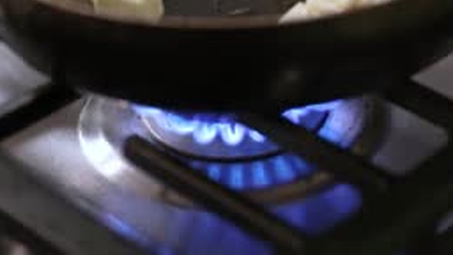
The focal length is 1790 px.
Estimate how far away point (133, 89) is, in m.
0.521
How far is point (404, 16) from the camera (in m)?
0.519
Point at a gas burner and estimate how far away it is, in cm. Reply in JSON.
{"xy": [222, 146], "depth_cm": 57.2}
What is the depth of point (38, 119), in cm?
57.9
